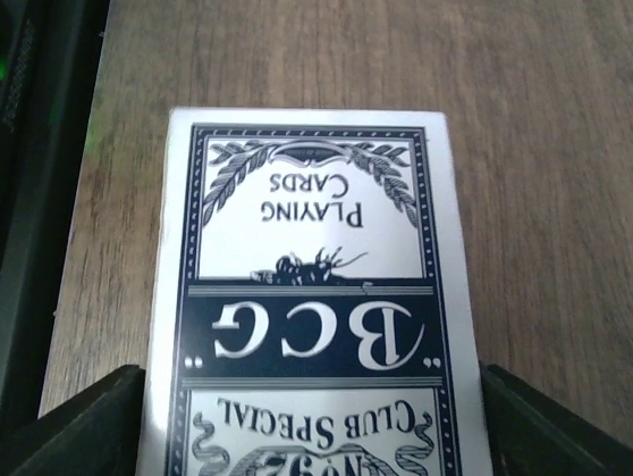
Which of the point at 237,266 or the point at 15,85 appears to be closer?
the point at 237,266

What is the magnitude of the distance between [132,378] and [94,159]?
0.215 ft

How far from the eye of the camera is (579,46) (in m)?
0.14

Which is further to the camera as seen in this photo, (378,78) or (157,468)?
(378,78)

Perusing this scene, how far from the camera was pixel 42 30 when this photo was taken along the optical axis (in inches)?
4.87

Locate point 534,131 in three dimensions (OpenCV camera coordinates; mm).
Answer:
(62, -31, 127)

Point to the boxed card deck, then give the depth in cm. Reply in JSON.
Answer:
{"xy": [310, 300], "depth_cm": 8.6}

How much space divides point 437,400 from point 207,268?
5.0 cm

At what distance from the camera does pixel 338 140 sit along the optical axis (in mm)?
98

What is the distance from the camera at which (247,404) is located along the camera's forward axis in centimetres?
8.0

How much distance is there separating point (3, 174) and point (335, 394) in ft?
0.32

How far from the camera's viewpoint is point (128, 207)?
0.11 metres

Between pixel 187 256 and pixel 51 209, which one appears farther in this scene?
pixel 51 209

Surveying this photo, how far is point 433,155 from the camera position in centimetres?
9.9

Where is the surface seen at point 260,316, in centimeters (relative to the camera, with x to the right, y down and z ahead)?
(-1.1, 1.5, 8.5)

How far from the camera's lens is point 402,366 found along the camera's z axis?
0.08m

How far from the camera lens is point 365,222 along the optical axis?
0.303ft
